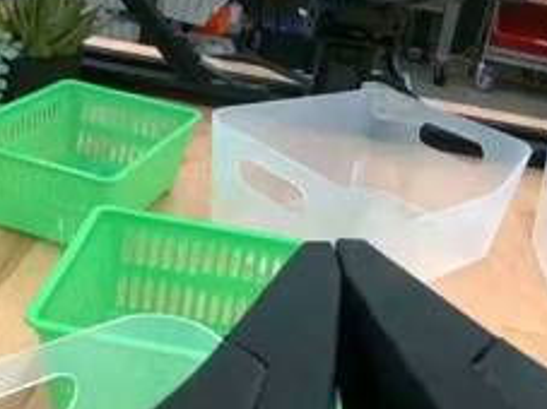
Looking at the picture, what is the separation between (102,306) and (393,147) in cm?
40.9

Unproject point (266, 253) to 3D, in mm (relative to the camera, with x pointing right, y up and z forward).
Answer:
(-4, -24, 398)

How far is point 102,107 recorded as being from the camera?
575 millimetres

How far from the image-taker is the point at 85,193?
437 millimetres

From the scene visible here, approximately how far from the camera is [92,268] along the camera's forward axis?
0.377 metres

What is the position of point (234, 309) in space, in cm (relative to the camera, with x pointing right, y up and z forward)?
(-2.0, -5.3, 40.5)

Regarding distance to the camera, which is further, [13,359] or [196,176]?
[196,176]

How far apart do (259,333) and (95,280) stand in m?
0.317

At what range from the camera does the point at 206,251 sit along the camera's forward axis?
39.9 cm

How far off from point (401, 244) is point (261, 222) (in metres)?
0.092

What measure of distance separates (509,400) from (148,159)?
42.5 centimetres

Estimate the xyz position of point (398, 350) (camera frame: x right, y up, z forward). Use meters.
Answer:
(0.012, -0.014, 0.075)

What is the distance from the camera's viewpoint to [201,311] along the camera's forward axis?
40.5 cm

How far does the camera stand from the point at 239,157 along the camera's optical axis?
507 millimetres

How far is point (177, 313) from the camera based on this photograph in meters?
0.407

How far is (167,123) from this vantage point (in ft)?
1.846

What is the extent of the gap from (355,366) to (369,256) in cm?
1.6

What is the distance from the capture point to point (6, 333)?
0.382 metres

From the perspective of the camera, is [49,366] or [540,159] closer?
[49,366]

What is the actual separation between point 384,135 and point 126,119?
0.263m

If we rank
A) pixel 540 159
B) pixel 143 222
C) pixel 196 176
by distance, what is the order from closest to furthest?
pixel 143 222 < pixel 196 176 < pixel 540 159

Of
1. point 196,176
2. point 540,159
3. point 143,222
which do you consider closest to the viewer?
point 143,222
